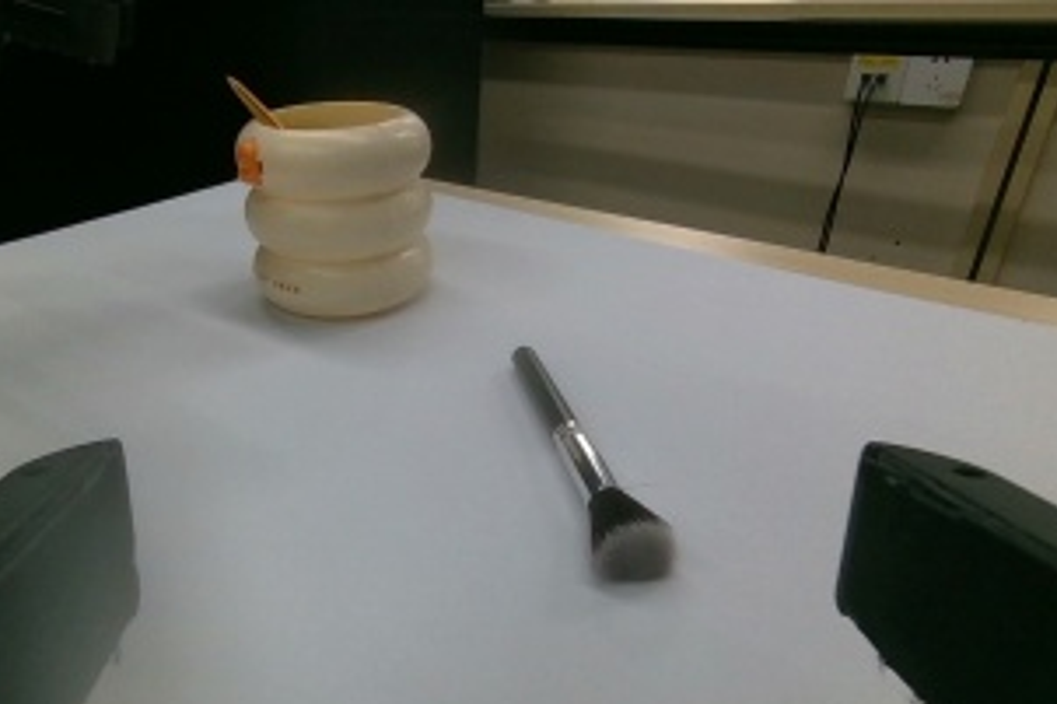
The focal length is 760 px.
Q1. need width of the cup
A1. About 9.6cm

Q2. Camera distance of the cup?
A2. About 38.1cm

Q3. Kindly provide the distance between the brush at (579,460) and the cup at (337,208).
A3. About 18.8cm

